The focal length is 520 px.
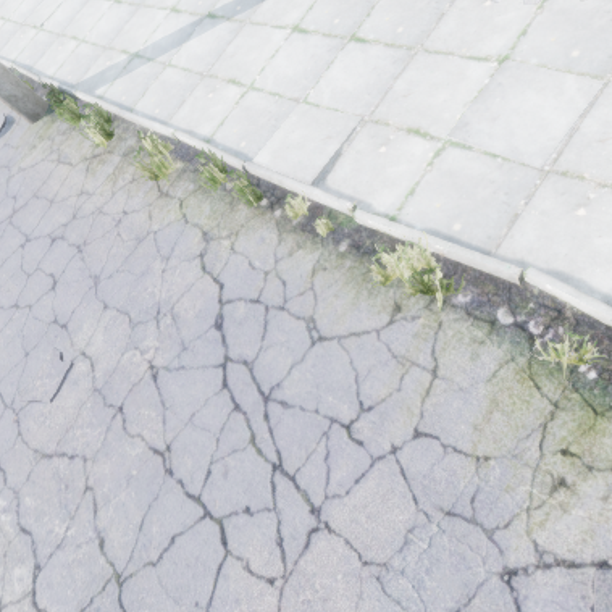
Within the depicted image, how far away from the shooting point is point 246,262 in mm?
5429

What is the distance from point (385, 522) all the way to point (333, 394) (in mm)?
1063

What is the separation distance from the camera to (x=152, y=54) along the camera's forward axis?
8.15 m

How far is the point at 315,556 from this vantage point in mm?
3918

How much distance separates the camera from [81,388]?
18.8 feet

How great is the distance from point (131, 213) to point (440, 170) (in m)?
3.97

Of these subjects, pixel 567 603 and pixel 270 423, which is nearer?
pixel 567 603

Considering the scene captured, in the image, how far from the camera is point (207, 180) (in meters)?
5.96

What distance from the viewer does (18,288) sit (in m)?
7.09

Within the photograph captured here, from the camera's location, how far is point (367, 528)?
384 centimetres

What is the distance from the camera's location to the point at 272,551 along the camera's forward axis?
13.4 ft

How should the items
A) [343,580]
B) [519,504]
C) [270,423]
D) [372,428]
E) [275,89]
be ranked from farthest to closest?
[275,89], [270,423], [372,428], [343,580], [519,504]

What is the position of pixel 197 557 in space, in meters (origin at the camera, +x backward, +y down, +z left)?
(-4.32, 2.07, 0.89)

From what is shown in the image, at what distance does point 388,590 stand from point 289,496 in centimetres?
100

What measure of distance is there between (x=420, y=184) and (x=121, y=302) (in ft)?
11.9

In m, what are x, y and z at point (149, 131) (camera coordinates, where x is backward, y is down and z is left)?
(-6.89, -2.36, 2.12)

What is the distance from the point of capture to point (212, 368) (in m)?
5.05

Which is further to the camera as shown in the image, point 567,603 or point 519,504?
point 519,504

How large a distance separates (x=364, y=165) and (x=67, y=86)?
20.5ft

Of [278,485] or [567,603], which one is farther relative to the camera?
[278,485]

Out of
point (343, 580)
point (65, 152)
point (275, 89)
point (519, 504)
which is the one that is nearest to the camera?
point (519, 504)

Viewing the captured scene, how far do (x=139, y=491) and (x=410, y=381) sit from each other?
2.72 meters

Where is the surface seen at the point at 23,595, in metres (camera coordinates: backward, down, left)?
(-4.94, 2.72, 2.67)
